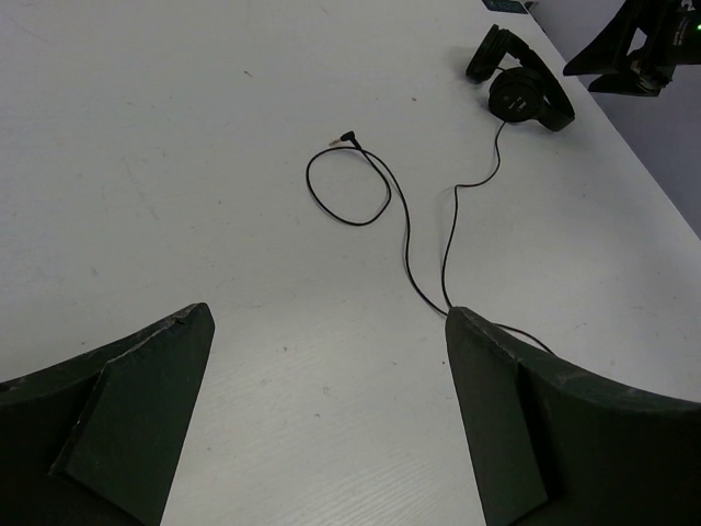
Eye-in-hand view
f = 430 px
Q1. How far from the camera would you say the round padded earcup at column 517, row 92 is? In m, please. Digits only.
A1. 0.543

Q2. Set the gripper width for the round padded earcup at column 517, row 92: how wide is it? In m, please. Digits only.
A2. 0.065

